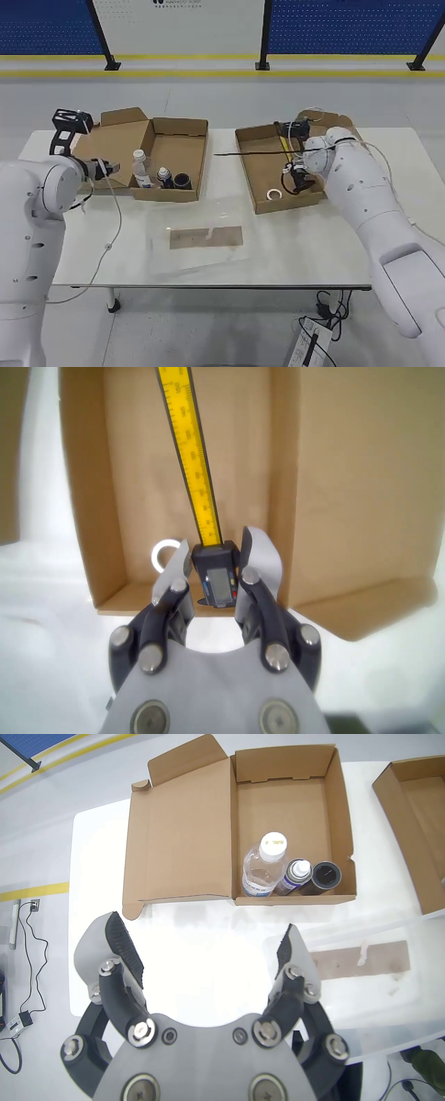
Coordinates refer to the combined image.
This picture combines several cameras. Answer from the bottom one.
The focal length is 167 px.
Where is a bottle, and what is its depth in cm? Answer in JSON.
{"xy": [264, 866], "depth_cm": 21.8}
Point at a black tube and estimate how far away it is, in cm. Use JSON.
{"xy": [326, 876], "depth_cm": 29.5}
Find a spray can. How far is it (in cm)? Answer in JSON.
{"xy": [296, 876], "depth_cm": 26.3}
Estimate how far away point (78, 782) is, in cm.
150.6
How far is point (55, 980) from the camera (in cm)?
130.4
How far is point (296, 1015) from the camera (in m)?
0.069
